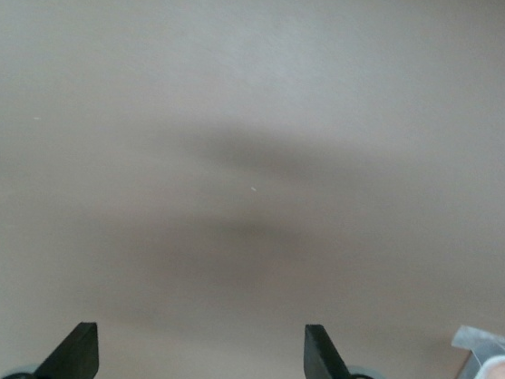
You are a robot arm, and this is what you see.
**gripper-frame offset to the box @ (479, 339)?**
326 mm right; 136 mm down; 259 mm forward

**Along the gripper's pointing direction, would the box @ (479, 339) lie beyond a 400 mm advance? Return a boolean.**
False

